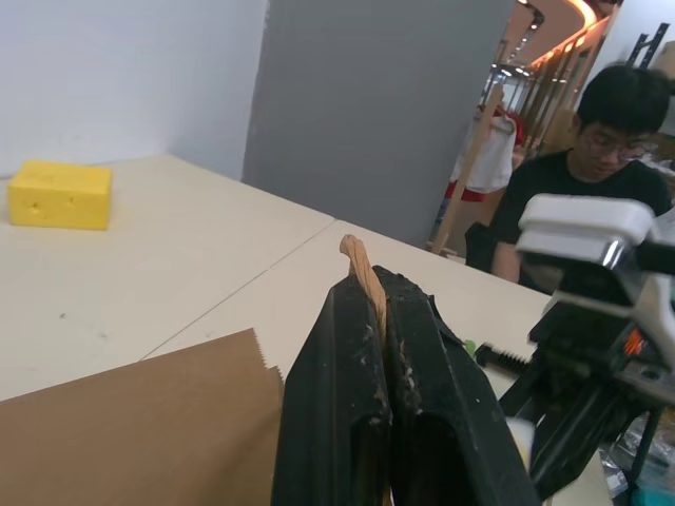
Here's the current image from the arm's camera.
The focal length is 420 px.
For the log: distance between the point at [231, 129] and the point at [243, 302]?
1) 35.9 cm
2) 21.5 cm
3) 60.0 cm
3)
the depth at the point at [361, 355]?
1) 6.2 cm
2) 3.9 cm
1)
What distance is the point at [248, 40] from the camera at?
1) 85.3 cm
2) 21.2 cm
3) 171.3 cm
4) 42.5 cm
1)
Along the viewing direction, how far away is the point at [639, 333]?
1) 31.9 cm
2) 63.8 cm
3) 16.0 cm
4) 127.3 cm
3)
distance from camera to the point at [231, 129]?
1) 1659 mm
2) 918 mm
2)
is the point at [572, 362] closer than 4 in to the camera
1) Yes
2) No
2)
